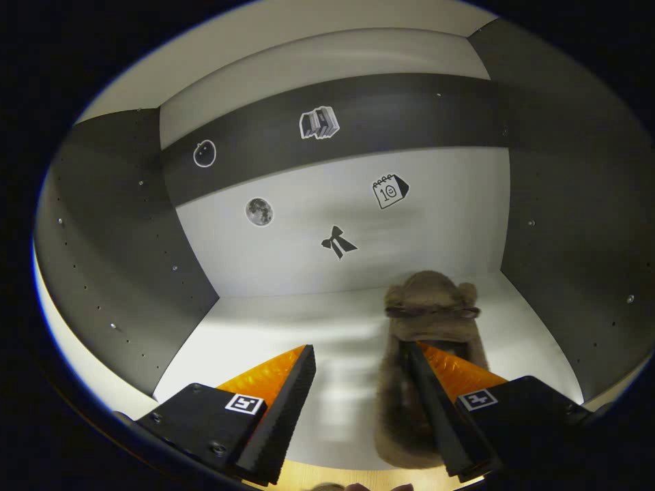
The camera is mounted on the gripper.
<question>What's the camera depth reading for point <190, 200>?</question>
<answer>292 millimetres</answer>
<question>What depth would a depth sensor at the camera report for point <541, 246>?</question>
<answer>153 millimetres</answer>
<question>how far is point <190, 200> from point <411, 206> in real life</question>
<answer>326 millimetres</answer>
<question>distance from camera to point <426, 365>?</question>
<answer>95 millimetres</answer>
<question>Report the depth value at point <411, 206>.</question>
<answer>251 millimetres</answer>
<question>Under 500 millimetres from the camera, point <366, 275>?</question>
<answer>Yep</answer>
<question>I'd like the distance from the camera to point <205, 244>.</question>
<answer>328 millimetres</answer>
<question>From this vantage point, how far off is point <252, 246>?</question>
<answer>316 millimetres</answer>
